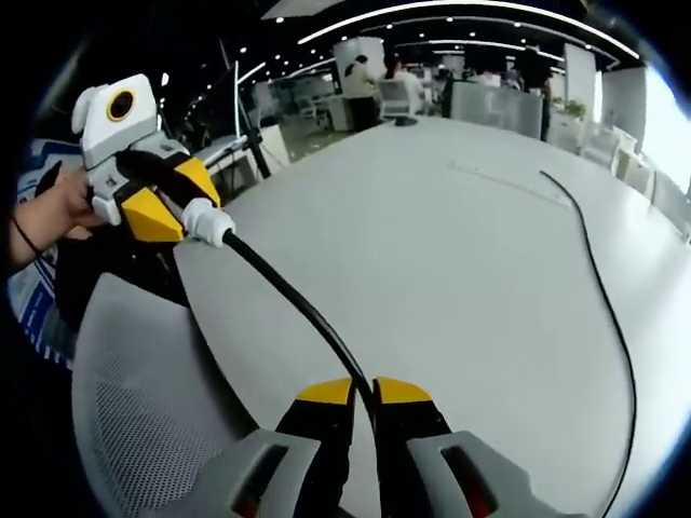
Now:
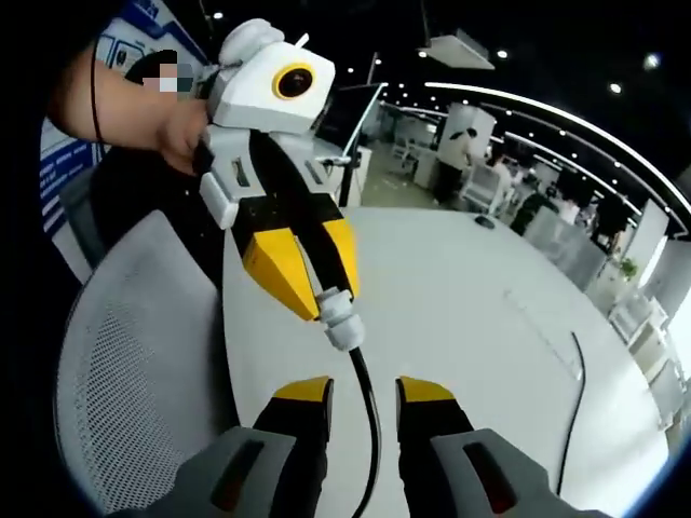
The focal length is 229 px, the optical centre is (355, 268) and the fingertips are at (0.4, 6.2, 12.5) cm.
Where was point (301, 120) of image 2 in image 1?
[144, 123]
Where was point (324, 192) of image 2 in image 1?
[175, 152]
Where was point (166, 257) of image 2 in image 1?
[130, 304]
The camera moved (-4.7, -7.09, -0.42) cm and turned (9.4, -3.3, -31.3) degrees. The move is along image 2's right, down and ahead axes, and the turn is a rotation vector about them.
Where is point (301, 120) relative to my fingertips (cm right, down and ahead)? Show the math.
Match in image 1: (144, 123)
Lens distortion: too large to triangulate
Depth ≈ 13.1 cm
Right of the camera ≈ -3.7 cm
Down from the camera ≈ -10.3 cm
Offset = (right, down, depth) - fingertips = (-3.7, -10.3, 13.1) - (0.4, 6.2, 12.5) = (-4.1, -16.5, 0.6) cm
Would closing now pinch that exact spot? no
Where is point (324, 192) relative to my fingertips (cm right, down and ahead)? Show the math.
Match in image 1: (175, 152)
Lens distortion: too large to triangulate
Depth ≈ 13.8 cm
Right of the camera ≈ -2.0 cm
Down from the camera ≈ -4.8 cm
Offset = (right, down, depth) - fingertips = (-2.0, -4.8, 13.8) - (0.4, 6.2, 12.5) = (-2.4, -11.0, 1.3) cm
Would closing now pinch that exact spot? no
